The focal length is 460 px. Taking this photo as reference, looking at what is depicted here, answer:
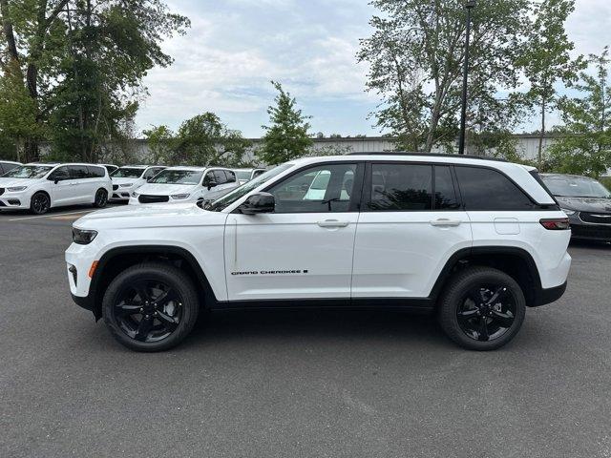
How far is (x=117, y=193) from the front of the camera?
1888 centimetres

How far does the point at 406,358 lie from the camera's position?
399 centimetres

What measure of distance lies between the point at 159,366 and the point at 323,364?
135 centimetres

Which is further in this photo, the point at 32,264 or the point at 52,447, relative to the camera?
the point at 32,264

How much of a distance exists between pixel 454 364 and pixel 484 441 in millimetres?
1084

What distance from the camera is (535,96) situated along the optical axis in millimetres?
20828

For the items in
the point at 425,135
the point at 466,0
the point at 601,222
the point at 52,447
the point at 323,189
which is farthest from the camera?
the point at 425,135

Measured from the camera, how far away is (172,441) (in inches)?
109

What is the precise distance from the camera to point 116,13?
952 inches

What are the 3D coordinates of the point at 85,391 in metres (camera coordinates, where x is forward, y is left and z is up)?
(3.34, 1.61, -1.19)

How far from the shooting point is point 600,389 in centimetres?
350

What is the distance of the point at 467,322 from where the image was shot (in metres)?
4.17

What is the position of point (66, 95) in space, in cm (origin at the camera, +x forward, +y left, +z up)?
(2398, 1255, 699)

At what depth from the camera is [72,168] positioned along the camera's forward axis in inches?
617

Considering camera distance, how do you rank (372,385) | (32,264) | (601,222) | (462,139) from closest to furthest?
1. (372,385)
2. (32,264)
3. (601,222)
4. (462,139)

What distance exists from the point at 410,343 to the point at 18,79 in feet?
93.1

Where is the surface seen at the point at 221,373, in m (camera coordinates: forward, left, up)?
(3.65, 0.68, -1.16)

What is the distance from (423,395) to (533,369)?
1147mm

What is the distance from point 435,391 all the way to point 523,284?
1.57m

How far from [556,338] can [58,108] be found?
87.3 feet

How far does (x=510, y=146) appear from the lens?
28.7 metres

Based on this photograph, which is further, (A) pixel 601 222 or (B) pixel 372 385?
(A) pixel 601 222

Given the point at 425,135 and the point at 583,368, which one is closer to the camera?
the point at 583,368
